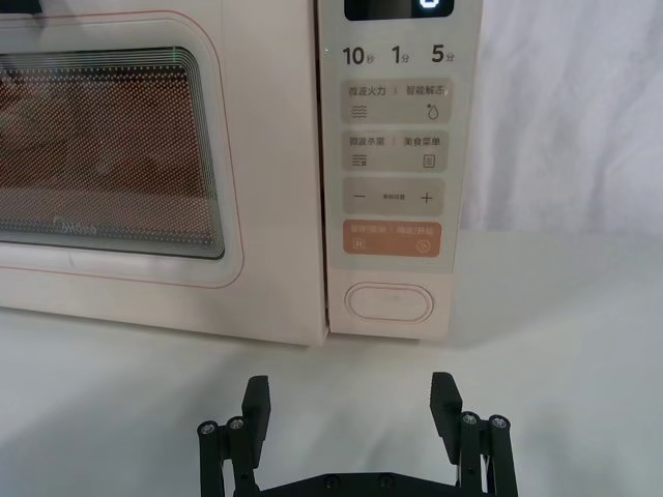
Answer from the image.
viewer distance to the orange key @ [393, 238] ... 248mm
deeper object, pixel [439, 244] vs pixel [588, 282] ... Pixel [588, 282]
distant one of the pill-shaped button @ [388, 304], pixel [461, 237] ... Pixel [461, 237]
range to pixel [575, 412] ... 237mm
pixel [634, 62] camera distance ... 455mm
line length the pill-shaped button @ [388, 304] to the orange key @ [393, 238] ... 48mm
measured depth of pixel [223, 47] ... 218mm
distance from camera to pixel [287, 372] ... 271mm
